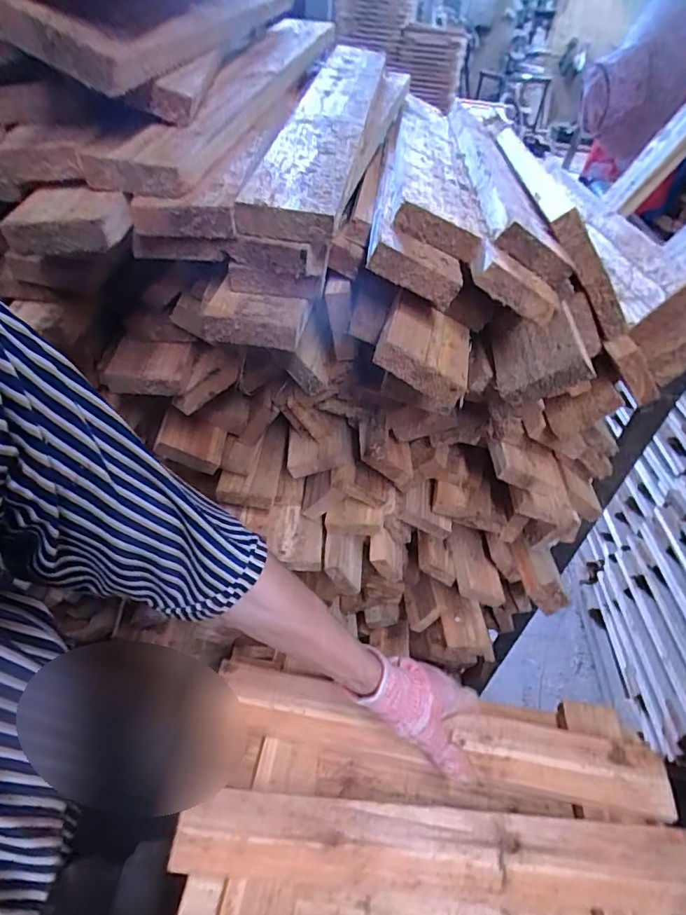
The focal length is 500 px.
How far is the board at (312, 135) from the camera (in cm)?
43.7
